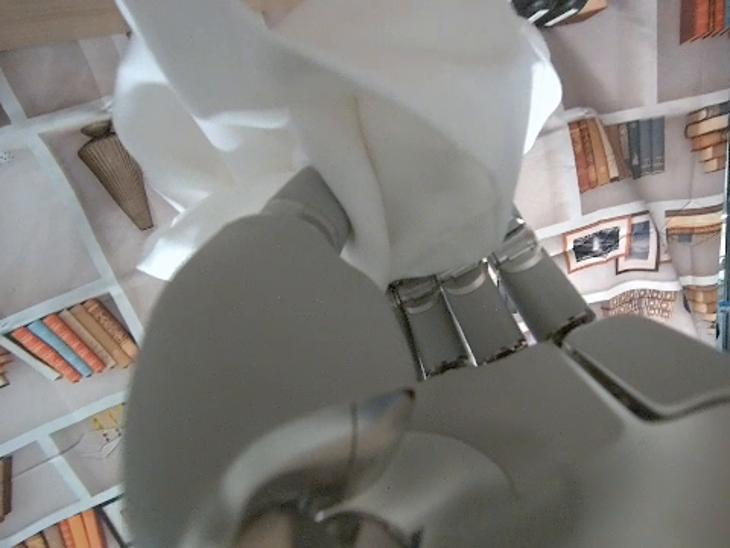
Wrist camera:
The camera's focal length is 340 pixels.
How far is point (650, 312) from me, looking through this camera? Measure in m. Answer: 0.583 metres
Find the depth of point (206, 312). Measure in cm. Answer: 5.8 centimetres
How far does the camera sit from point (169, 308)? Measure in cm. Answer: 6.0 centimetres
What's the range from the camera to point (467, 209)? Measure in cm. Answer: 9.9 centimetres
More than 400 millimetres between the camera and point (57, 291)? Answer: yes
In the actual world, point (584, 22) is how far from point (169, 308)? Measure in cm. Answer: 73.8 centimetres
